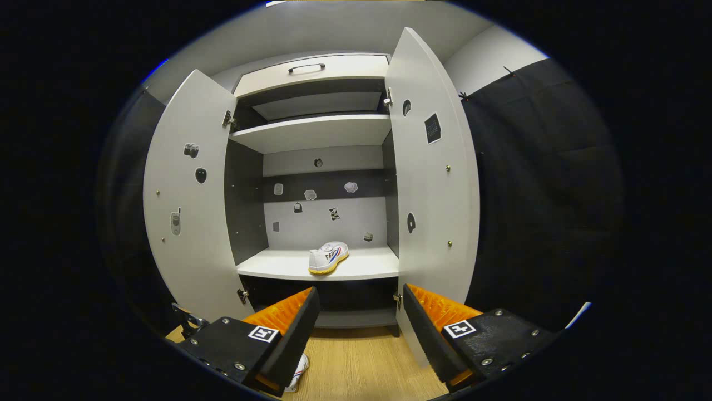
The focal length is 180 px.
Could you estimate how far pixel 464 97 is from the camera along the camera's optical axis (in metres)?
0.866

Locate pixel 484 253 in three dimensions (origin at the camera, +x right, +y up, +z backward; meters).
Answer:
(0.738, -0.317, -0.801)

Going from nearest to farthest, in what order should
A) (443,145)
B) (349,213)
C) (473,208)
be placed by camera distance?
1. (473,208)
2. (443,145)
3. (349,213)

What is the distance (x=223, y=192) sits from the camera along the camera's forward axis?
39.1 centimetres

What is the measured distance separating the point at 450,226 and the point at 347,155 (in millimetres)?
585

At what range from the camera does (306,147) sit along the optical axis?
652mm

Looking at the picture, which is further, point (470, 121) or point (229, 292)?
point (470, 121)

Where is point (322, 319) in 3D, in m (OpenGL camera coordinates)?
(-0.108, -0.401, -0.434)

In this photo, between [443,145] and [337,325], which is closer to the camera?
[443,145]

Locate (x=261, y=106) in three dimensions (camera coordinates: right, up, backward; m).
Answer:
(-0.352, 0.411, -0.488)

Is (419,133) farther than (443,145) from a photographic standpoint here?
Yes

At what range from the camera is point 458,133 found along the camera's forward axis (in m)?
0.152

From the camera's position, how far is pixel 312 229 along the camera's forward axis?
0.695m

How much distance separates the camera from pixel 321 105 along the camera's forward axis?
0.574 meters

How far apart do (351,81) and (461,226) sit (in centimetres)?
53.9

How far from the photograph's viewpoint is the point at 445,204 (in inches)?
7.82

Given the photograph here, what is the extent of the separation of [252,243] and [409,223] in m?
0.537

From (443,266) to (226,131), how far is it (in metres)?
0.616

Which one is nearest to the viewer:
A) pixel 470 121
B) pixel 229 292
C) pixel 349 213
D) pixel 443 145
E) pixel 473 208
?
pixel 473 208

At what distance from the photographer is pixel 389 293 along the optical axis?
1.909 feet

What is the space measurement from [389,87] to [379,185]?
43.0 centimetres

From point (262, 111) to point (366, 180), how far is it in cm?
53.5

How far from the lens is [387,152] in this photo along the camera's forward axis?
587 mm
